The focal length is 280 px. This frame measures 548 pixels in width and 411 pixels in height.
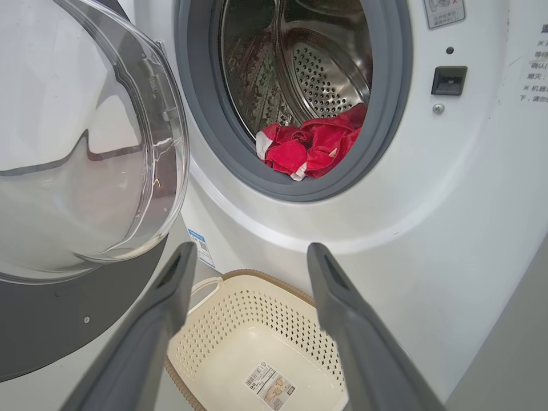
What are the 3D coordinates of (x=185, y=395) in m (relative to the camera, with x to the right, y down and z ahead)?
(-0.122, 0.265, 0.356)

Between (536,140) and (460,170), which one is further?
(460,170)

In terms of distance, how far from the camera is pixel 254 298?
0.570m

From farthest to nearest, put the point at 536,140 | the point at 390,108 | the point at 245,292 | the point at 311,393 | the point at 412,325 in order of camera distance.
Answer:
the point at 245,292
the point at 311,393
the point at 412,325
the point at 390,108
the point at 536,140

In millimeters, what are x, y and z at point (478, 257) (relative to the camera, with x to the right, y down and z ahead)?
(192, 50, 278)

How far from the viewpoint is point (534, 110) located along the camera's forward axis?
206mm

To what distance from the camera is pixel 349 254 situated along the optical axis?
0.379 meters

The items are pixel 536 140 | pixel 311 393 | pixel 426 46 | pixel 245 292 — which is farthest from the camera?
pixel 245 292

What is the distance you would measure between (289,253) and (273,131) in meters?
0.208

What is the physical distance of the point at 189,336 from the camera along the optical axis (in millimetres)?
496

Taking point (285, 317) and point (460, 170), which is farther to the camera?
point (285, 317)

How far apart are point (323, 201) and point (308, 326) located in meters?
0.249

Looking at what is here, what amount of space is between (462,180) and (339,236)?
0.561 ft

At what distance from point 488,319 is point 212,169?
0.446 metres

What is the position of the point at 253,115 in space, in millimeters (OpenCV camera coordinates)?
(-43, -176, 560)

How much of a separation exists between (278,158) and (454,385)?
41.2cm

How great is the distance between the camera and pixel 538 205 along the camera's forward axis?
230 mm

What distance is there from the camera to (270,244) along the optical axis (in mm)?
486

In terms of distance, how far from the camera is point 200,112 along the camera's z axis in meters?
0.464

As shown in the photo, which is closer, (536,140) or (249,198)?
(536,140)

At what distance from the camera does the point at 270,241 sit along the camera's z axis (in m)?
0.484

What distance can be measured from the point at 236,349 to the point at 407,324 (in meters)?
0.343

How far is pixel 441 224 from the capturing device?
0.934ft
